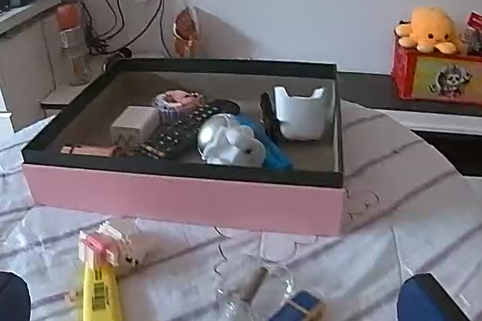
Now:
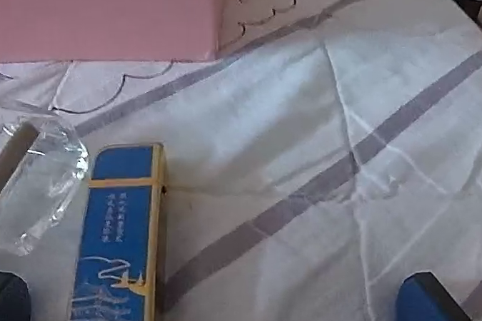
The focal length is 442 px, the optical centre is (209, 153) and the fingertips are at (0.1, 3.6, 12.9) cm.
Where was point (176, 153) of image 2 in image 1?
[324, 285]
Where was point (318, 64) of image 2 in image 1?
[389, 240]
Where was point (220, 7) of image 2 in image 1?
[343, 210]
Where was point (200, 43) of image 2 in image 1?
[332, 228]
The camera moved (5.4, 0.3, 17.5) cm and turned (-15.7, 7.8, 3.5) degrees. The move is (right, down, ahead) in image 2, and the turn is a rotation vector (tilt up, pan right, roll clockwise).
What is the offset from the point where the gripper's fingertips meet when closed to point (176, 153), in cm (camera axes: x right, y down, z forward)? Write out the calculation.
Same point in image 1: (324, 285)
Lens distortion: too large to triangulate
Estimated depth: about 13.7 cm
Right of the camera = (x - centre x) * depth / focal length = (176 - 209) * 13.7 / 442 = -1.0 cm
Down from the camera = (y - centre y) * depth / focal length = (153 - 153) * 13.7 / 442 = 0.0 cm
From the fingertips = (right, down, depth) - fingertips = (-1.0, 0.0, 13.7) - (0.1, 3.6, 12.9) = (-1.1, -3.6, 0.8) cm
Is that point where the fingertips would close? no
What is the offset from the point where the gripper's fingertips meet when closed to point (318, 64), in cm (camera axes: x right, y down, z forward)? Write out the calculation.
Same point in image 1: (389, 240)
Lens distortion: too large to triangulate
Estimated depth: about 16.5 cm
Right of the camera: about 4.2 cm
Down from the camera: about -3.4 cm
From the fingertips = (right, down, depth) - fingertips = (4.2, -3.4, 16.5) - (0.1, 3.6, 12.9) = (4.1, -7.0, 3.6) cm
Is that point where the fingertips would close? no
